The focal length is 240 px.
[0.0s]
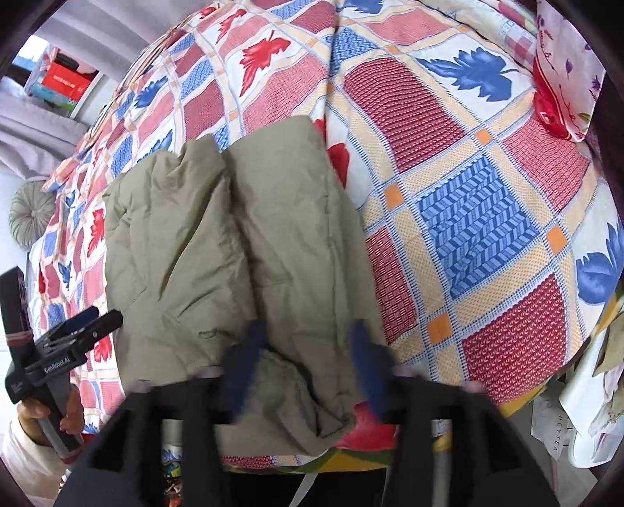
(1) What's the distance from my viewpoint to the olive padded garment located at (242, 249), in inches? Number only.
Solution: 5.4
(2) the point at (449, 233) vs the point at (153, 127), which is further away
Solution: point at (153, 127)
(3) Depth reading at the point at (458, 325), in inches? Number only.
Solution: 5.6
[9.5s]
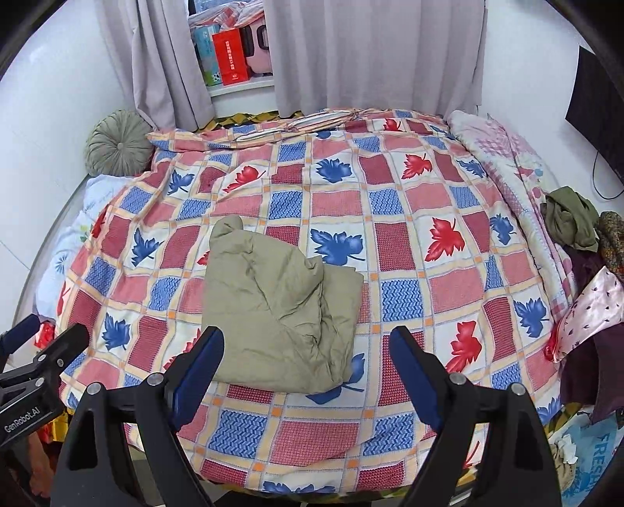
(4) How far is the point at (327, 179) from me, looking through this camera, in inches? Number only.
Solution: 27.5
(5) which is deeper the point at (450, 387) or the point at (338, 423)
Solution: point at (338, 423)
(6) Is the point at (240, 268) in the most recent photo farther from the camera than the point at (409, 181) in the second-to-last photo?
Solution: yes
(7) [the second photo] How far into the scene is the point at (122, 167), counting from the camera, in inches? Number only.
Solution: 30.0
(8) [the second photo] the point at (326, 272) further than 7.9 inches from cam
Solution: yes
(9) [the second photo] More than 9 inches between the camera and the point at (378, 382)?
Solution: yes
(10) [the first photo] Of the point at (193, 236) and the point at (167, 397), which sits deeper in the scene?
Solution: point at (193, 236)
